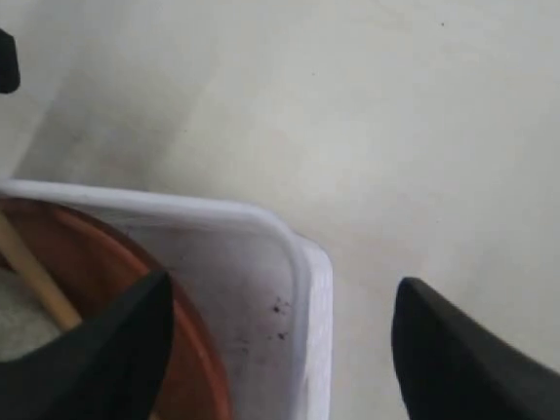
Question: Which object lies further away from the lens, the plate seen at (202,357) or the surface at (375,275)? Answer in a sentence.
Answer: The surface at (375,275) is further.

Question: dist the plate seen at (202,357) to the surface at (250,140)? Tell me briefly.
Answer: approx 4.2 inches

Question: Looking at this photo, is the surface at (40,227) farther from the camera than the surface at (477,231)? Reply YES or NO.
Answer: NO

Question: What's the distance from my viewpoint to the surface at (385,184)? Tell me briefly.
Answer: 8.2 inches.

